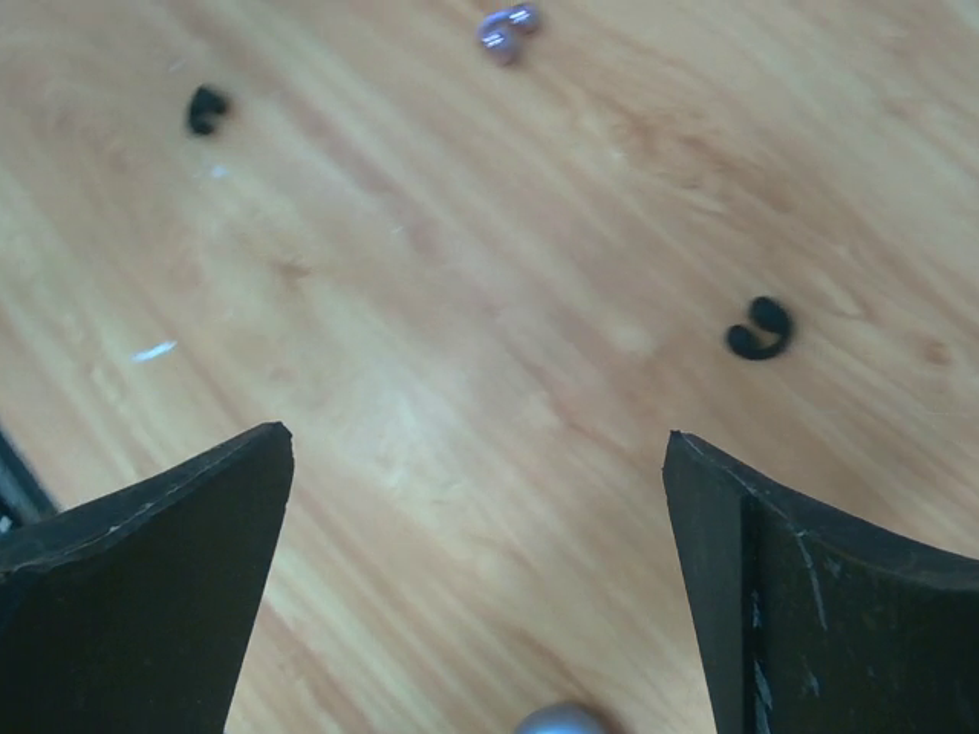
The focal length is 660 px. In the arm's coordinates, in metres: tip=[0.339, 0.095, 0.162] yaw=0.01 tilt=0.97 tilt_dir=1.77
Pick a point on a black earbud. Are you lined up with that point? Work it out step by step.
Black earbud: pixel (771, 317)
Where the gripper would land, going straight down: (581, 423)
Offset right in the image ≈ 0.079 m
Offset up in the image ≈ 0.043 m
Image right, in the arm's axes = (cos(yaw), sin(yaw)) = (cos(0.01), sin(0.01)) = (1.000, 0.010)
Image up, in the arm's axes = (-sin(yaw), cos(yaw)) = (-0.010, 1.000)
Move = offset right × image right + offset up × image up = 0.079 × (1.000, 0.010) + 0.043 × (-0.010, 1.000) = (0.079, 0.044) m
Target = tip + move = (0.339, 0.095) + (0.079, 0.044) = (0.418, 0.139) m
Distance to move = √(0.079² + 0.044²) = 0.090 m
Lined up (within 0.02 m)? 0.090 ≥ 0.02, so no
